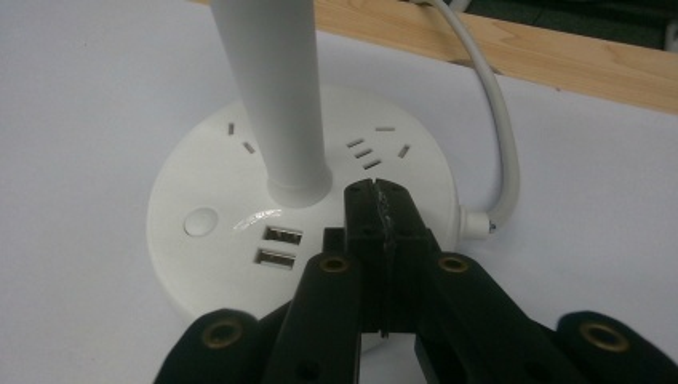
[INFO] farthest of the stem at [272, 96] and the surface at [85, 178]: The surface at [85, 178]
[INFO] the push button at [199, 221] camera distance: 12.5cm
[INFO] the surface at [125, 319] depth (from camera): 13.5cm
[INFO] estimated depth of the surface at [283, 261]: 11.5cm
[INFO] camera range to the surface at [320, 23]: 28.7cm
[INFO] camera range to the surface at [135, 93]: 21.1cm
